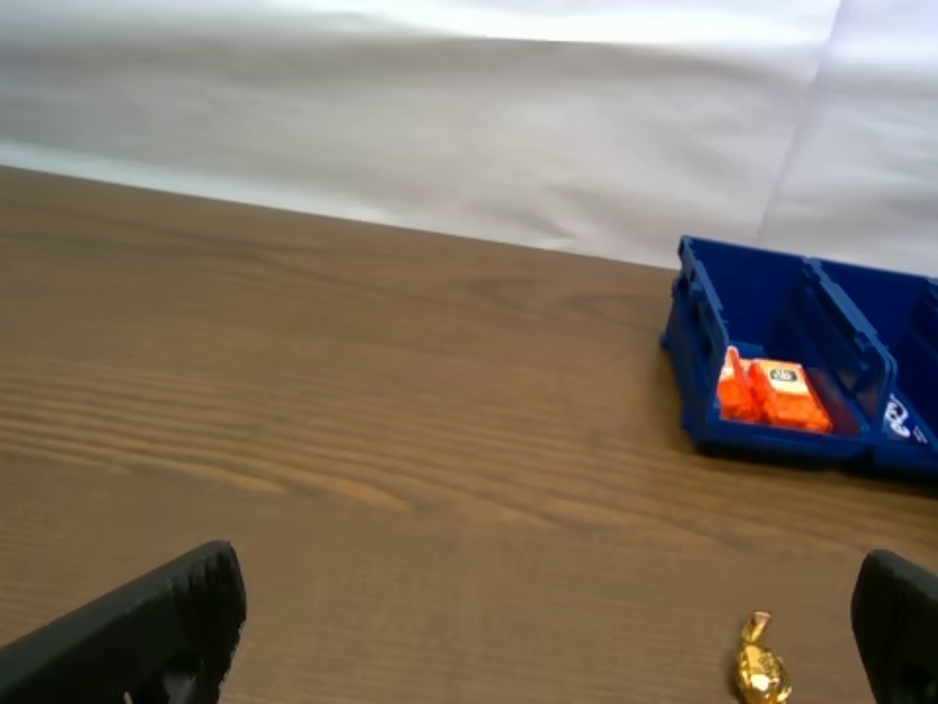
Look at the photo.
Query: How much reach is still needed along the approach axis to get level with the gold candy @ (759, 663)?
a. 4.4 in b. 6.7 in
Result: a
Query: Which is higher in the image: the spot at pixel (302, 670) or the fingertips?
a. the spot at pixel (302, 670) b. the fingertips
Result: b
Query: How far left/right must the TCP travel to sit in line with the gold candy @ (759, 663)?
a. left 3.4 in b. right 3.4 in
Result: b
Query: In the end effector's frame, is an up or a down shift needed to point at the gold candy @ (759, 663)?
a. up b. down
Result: b
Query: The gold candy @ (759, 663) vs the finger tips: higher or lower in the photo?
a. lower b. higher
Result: a
